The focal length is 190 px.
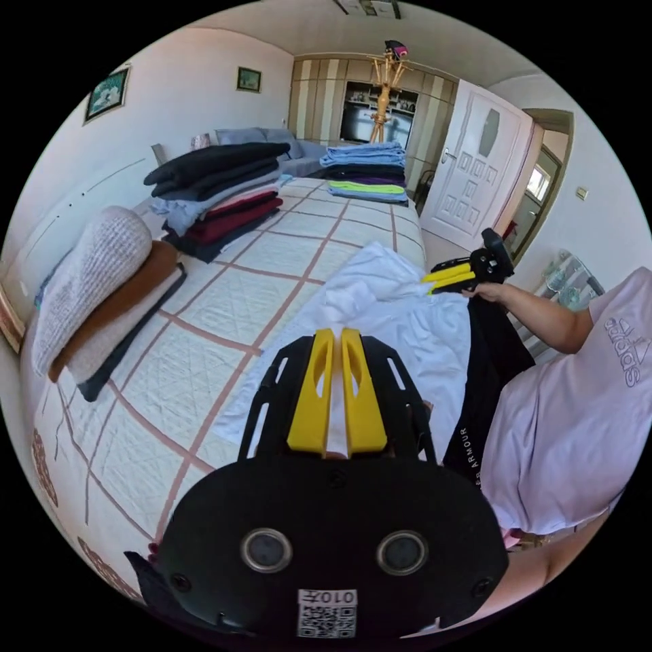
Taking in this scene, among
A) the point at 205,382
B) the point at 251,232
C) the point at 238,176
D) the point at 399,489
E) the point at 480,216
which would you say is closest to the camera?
the point at 399,489

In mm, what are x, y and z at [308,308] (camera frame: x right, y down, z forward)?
(-38, -47, 378)

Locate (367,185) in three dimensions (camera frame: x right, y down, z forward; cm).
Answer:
(20.6, -75.4, 79.4)

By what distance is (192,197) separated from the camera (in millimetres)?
321

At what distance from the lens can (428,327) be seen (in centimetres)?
38.7

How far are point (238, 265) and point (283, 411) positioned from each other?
0.49 meters

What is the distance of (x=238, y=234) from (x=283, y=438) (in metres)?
0.64

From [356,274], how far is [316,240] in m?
0.20

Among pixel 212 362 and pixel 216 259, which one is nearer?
pixel 212 362

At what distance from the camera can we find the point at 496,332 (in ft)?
1.46

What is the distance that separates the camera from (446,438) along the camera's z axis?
0.26m

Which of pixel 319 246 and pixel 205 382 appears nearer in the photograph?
pixel 205 382

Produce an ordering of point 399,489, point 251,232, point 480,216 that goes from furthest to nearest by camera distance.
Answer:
1. point 480,216
2. point 251,232
3. point 399,489

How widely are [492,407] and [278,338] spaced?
1.592ft

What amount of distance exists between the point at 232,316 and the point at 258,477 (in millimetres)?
368

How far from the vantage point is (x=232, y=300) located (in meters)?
0.39

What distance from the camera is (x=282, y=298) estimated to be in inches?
15.52

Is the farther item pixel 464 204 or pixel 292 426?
pixel 464 204

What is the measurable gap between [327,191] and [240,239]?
65.3 cm

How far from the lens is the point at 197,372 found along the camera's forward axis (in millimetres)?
287

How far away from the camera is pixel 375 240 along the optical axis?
0.58 meters

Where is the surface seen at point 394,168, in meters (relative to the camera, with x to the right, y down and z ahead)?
(0.328, -0.805, 0.697)

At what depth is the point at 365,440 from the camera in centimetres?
6.2
